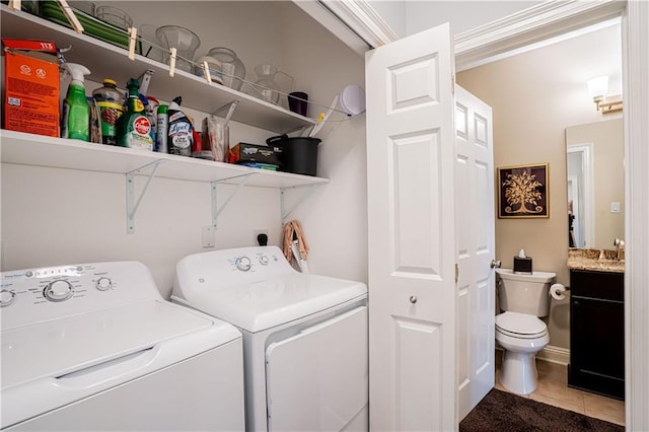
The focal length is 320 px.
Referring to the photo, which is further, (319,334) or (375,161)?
(375,161)

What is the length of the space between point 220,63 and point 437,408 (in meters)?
1.92

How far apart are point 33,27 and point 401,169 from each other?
140 cm

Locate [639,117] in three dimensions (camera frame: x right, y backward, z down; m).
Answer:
(1.14, -1.16, -0.36)

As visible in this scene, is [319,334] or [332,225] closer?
[319,334]

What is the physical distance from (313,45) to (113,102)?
1.31 m

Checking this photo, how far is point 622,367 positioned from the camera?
213 cm

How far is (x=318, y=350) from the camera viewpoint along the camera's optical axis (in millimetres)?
1287

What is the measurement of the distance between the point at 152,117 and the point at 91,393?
0.99 metres

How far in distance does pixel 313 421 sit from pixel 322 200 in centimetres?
117

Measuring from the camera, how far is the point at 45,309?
1063mm

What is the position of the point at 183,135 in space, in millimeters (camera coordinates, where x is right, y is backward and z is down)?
(-590, -1336, -336)

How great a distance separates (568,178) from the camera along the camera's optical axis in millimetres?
2658

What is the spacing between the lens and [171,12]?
1646 millimetres

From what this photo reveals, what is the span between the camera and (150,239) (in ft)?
5.08

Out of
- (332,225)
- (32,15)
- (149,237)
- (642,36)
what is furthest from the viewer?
(332,225)

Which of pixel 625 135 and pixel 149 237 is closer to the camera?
pixel 625 135

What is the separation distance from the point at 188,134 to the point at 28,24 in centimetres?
55

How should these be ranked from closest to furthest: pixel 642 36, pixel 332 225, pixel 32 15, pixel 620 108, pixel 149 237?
pixel 32 15 < pixel 642 36 < pixel 149 237 < pixel 332 225 < pixel 620 108

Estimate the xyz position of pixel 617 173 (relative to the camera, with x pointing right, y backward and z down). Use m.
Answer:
(2.29, -2.51, -0.33)

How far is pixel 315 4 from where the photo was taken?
1.21 m

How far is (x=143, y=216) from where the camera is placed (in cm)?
153

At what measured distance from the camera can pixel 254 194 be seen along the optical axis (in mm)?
2012
